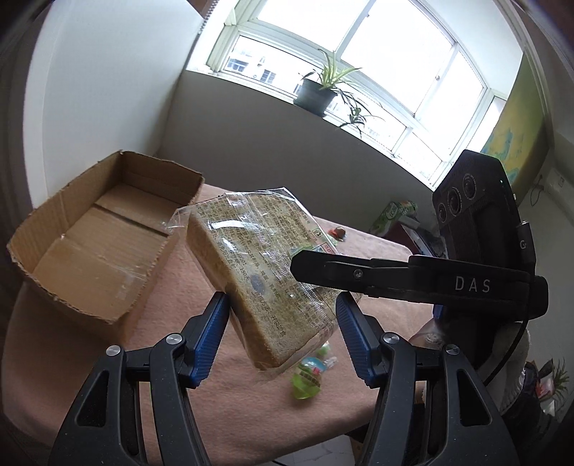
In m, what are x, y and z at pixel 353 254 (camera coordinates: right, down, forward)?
(0.149, 0.033, 0.454)

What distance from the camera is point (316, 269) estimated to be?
0.11 meters

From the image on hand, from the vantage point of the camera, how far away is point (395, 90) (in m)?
1.28

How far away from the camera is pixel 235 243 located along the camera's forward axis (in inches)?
4.61

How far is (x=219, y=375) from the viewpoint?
0.17 m

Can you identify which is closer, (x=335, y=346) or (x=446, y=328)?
(x=446, y=328)

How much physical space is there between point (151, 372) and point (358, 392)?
256mm

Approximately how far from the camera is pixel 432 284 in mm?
68

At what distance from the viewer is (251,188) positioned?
2.886ft

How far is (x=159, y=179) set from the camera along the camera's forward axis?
301 mm

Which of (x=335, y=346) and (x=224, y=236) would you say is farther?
(x=335, y=346)

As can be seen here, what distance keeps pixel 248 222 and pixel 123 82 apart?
397 mm

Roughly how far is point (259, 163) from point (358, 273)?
0.79 metres

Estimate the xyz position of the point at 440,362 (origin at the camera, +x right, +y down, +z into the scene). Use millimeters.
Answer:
(58, 46, 57)

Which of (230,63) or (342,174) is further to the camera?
(230,63)

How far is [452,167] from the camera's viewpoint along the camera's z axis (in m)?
0.11

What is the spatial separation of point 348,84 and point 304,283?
5.331 ft

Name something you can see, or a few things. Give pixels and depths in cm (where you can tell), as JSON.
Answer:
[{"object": "open cardboard box", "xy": [83, 298]}, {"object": "wrapped bread loaf", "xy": [251, 258], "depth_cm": 11.6}, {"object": "pink tablecloth", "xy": [215, 402], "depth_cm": 15.3}, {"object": "green jelly cup", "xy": [305, 383], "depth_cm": 19.0}]
